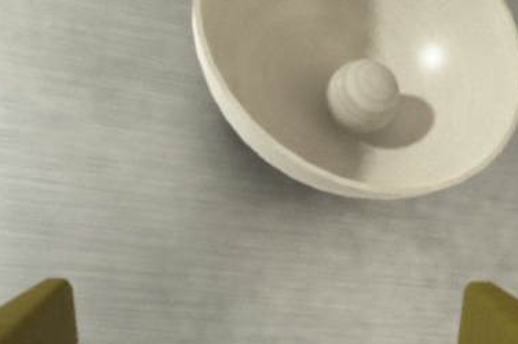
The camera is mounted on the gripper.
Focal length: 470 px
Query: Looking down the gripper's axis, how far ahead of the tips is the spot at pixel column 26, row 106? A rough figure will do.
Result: It's 17 cm.
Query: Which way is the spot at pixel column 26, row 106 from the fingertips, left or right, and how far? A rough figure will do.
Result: Around 13 cm left.
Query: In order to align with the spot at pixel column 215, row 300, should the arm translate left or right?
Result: I'd say left.
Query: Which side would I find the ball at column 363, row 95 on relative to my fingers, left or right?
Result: Right!
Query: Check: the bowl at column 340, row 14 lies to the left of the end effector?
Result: No.
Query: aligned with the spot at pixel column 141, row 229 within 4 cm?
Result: No.
